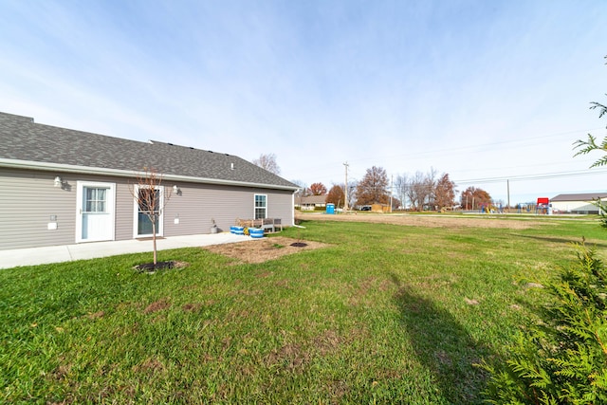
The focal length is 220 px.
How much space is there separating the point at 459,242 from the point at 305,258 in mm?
8175

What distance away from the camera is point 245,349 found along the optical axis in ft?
8.27

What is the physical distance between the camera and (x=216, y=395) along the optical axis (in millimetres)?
1924

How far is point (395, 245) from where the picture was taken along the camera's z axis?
923 cm

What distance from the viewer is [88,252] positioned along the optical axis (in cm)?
678

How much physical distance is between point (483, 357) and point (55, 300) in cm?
609

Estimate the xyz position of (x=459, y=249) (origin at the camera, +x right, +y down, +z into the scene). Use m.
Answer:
(6.04, 1.84, 8.45)

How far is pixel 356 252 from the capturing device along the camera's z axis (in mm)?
7535

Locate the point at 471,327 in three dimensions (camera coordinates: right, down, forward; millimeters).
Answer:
(2330, 1733, 3023)

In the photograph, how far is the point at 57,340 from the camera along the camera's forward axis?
2604 mm

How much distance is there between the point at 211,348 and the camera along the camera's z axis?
252cm

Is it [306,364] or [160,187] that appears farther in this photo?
[160,187]

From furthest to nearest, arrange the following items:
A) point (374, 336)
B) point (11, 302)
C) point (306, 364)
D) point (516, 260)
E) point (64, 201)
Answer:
point (64, 201), point (516, 260), point (11, 302), point (374, 336), point (306, 364)

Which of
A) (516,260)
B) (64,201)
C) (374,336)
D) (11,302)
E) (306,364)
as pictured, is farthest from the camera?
(64,201)

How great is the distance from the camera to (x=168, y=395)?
1927mm

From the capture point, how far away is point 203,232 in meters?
11.4

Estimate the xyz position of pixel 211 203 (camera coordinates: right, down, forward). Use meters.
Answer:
(-4.94, 0.05, 11.78)

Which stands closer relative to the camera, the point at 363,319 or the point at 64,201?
the point at 363,319

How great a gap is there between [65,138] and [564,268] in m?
14.9

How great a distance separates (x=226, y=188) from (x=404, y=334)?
1129 cm

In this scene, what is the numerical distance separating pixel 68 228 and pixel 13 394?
342 inches

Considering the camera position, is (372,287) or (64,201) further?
(64,201)

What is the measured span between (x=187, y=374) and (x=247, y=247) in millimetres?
6258
